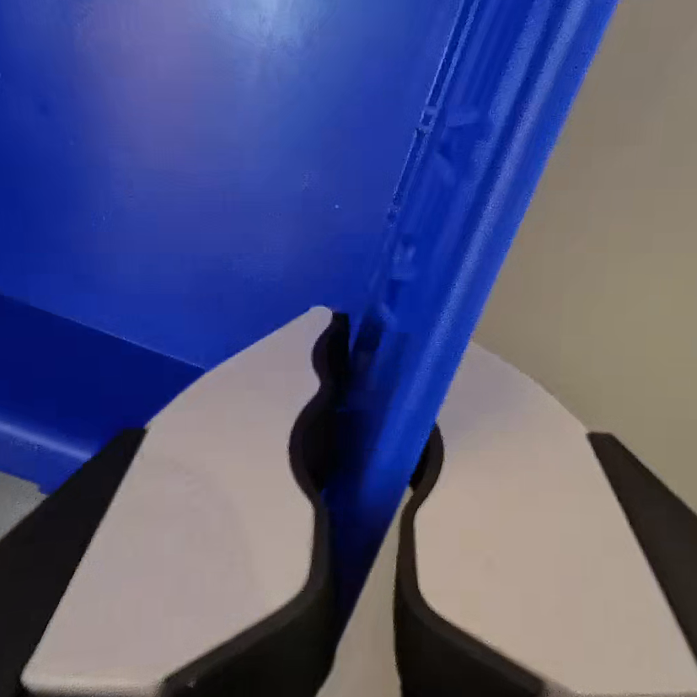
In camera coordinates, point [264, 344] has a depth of 11.2 cm.
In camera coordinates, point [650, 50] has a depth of 24.9 cm.
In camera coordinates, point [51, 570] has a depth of 7.4 cm.
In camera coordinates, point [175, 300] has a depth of 18.3 cm.
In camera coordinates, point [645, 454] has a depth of 23.2 cm.
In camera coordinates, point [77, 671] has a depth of 6.4 cm.
